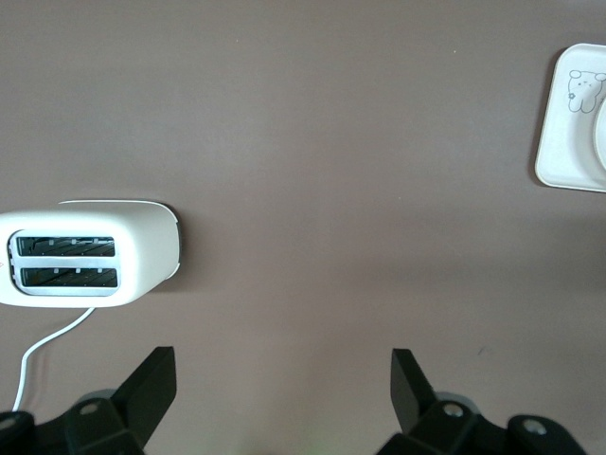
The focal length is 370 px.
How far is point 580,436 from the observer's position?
2.240 ft

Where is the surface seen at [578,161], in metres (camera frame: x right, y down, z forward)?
(0.449, -0.115, 0.599)

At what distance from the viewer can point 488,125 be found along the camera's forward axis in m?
0.595

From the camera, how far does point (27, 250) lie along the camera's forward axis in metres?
0.485

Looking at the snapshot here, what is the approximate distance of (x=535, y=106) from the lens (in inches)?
23.22

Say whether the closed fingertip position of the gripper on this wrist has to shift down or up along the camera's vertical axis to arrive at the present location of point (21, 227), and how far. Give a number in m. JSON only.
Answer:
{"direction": "up", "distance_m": 0.067}

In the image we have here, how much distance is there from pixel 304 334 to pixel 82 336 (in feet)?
1.318

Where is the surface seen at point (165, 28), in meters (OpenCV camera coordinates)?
(-0.222, -0.320, 0.575)

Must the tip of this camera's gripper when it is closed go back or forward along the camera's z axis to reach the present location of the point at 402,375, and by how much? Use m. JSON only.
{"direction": "back", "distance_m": 0.035}

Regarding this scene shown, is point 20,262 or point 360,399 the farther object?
point 360,399

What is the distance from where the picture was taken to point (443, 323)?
2.133 feet

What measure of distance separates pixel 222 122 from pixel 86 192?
0.262m

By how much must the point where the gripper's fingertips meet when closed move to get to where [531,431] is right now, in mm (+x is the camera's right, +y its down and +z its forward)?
(68, -11, -71)

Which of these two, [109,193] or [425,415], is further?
[109,193]

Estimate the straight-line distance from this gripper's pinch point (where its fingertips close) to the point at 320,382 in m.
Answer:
0.551

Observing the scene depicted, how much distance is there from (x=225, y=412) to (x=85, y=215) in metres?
0.437

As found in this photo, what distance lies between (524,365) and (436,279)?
0.769 ft

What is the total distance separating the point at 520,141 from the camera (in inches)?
23.58

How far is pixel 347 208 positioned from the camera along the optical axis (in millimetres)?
619

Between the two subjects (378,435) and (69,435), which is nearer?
(69,435)

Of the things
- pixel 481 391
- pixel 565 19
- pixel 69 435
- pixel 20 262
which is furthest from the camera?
pixel 481 391

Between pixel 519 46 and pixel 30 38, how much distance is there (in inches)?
30.48

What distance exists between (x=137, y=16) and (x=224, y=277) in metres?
0.440

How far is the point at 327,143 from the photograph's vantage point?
602 mm

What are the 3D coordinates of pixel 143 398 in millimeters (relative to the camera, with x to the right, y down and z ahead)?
(-55, 56, 123)

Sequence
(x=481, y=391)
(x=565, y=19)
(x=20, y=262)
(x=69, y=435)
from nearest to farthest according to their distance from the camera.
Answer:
(x=69, y=435) → (x=20, y=262) → (x=565, y=19) → (x=481, y=391)

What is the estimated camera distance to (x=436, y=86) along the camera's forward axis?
0.586 metres
